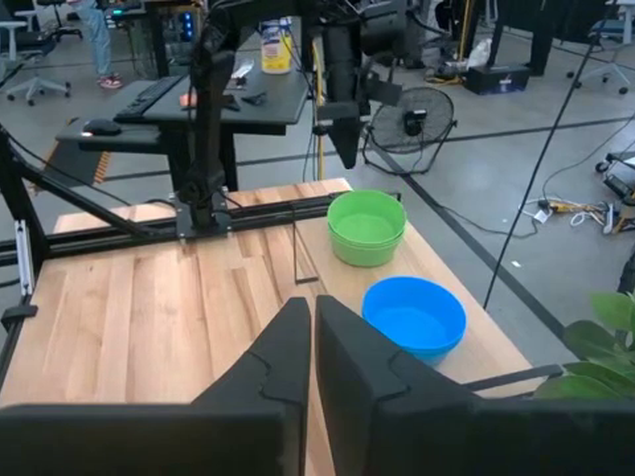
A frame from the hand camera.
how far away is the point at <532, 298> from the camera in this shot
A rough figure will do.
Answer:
2.07 metres
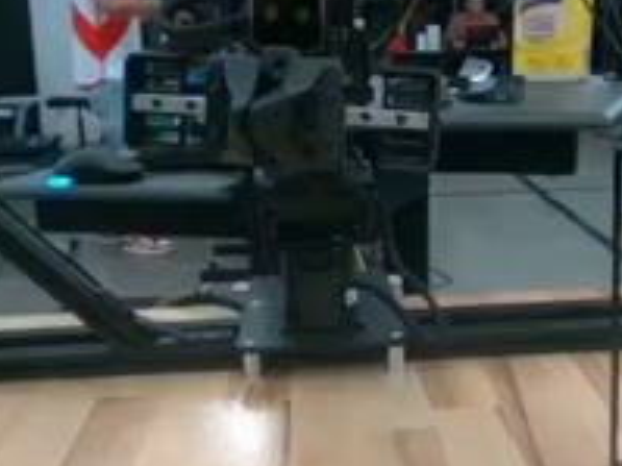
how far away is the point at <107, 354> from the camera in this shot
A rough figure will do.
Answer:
0.76 metres
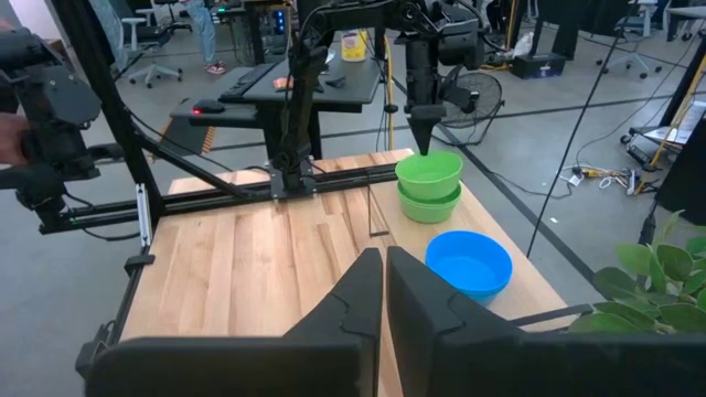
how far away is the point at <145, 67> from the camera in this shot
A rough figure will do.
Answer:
4.78 metres
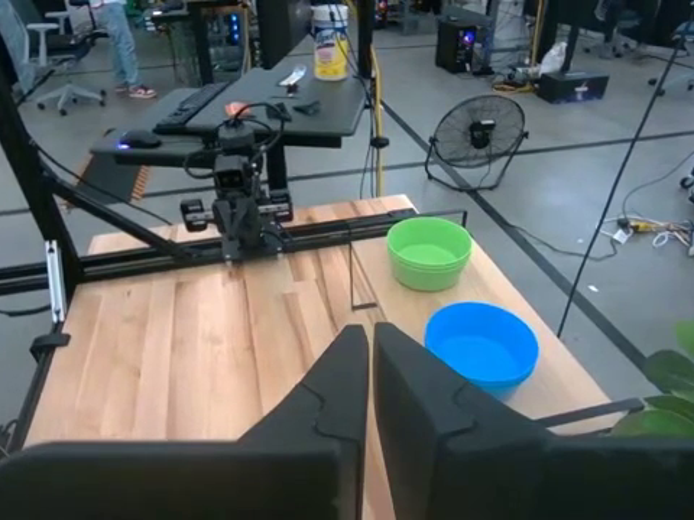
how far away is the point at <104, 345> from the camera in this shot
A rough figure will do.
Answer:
0.77 metres
